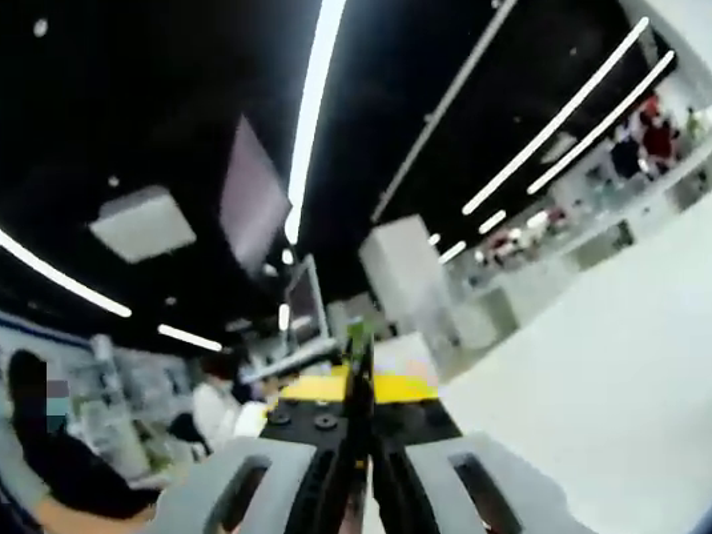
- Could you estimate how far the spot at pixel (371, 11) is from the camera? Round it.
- 142 centimetres
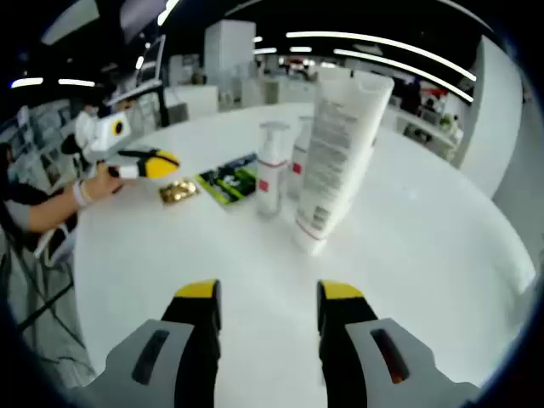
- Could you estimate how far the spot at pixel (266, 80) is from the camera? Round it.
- 265 centimetres
